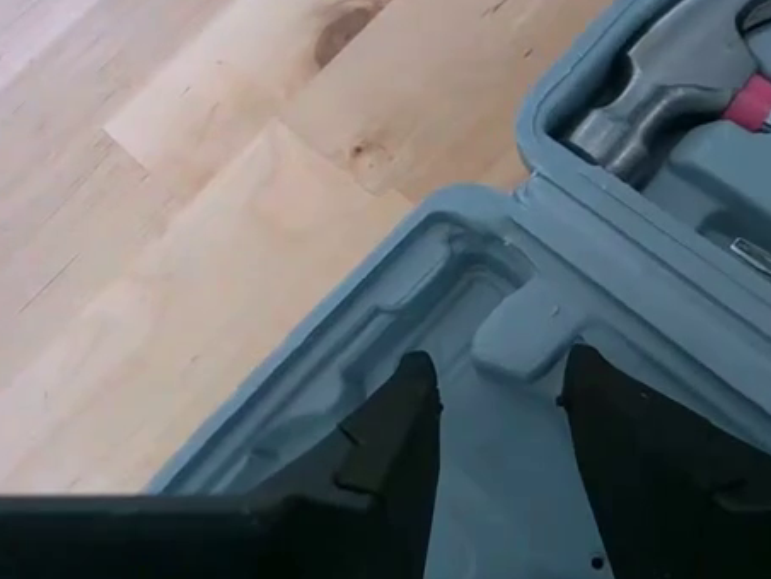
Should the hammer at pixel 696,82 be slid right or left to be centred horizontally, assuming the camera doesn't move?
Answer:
left
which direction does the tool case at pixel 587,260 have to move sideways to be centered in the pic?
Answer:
left
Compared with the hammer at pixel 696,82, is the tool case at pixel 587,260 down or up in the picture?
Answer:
down
